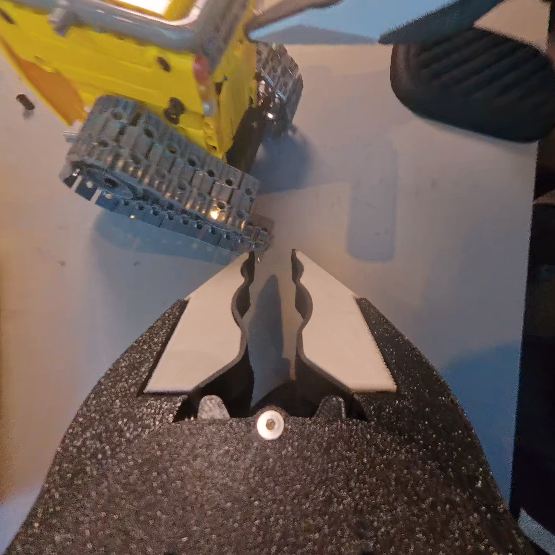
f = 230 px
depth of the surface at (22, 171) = 18 centimeters
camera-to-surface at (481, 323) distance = 20 centimeters
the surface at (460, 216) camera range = 22 centimeters
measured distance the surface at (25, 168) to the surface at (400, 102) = 35 centimeters
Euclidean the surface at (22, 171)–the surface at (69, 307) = 12 centimeters
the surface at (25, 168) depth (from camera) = 18 centimeters
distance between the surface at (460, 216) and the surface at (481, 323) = 10 centimeters
